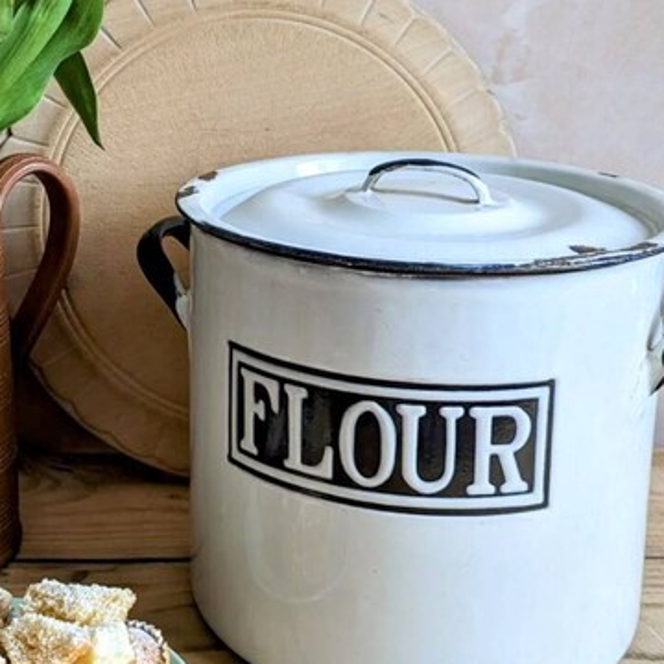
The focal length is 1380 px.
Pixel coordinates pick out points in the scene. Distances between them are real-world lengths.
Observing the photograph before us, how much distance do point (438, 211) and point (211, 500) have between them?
182 millimetres

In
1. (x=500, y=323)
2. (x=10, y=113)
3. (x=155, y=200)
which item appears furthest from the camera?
(x=155, y=200)

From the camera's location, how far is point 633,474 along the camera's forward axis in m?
0.66

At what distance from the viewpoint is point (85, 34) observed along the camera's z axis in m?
0.70

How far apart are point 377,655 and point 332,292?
0.18m

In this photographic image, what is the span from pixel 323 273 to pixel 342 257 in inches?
0.6

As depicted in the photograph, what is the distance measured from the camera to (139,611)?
29.2 inches

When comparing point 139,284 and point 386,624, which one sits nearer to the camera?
point 386,624

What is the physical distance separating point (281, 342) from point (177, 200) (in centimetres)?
10

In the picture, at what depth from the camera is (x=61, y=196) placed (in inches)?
30.4

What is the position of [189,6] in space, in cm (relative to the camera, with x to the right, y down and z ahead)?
(-9, -20, 85)

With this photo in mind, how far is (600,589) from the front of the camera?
66 centimetres

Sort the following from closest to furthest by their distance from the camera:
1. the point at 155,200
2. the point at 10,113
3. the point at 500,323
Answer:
1. the point at 500,323
2. the point at 10,113
3. the point at 155,200

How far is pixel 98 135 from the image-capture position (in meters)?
0.79

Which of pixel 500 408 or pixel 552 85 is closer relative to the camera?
pixel 500 408

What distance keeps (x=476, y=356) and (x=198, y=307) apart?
15cm

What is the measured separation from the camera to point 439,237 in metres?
0.62

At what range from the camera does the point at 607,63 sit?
2.89ft

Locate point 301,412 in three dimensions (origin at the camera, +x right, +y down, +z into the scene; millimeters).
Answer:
(-14, 36, 616)

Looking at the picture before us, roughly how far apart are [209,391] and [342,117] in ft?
0.85

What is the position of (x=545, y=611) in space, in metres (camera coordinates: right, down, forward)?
(0.10, 0.13, 0.64)

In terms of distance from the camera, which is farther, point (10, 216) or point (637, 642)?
point (10, 216)

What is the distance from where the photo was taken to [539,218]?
0.65m
